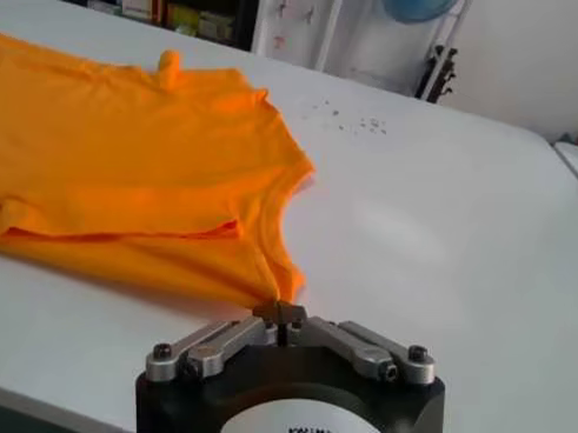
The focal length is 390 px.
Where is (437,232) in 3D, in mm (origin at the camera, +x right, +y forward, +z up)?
(140, 376, -15)

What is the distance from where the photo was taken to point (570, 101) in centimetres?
187.8

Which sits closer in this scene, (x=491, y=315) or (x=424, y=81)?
(x=491, y=315)

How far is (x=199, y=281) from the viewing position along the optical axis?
0.855 feet

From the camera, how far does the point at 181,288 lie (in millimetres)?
246

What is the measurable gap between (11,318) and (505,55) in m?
2.099

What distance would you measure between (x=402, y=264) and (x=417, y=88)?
1733 mm

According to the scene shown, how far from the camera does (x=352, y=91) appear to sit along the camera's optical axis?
614mm

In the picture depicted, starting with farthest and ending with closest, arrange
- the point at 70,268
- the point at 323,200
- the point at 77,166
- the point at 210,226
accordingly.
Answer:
1. the point at 323,200
2. the point at 77,166
3. the point at 210,226
4. the point at 70,268

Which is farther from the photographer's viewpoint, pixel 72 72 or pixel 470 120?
pixel 470 120

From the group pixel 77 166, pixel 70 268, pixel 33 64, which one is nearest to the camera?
pixel 70 268

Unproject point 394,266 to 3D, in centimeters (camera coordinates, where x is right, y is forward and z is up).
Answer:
(8.6, 32.4, -4.1)

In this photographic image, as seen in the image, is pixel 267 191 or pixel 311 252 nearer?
pixel 311 252

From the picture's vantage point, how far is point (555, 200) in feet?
1.588

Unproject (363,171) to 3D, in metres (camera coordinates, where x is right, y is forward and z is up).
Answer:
(0.081, 0.432, 0.050)

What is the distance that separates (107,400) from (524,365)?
0.271 m

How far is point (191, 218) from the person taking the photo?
0.289 m

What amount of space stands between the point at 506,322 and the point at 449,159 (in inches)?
9.95

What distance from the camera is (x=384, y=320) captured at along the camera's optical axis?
0.908 ft

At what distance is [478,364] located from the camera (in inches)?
10.58

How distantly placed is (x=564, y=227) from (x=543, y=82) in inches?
69.36

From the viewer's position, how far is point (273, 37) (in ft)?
4.966

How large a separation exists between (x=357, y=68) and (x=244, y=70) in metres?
1.425
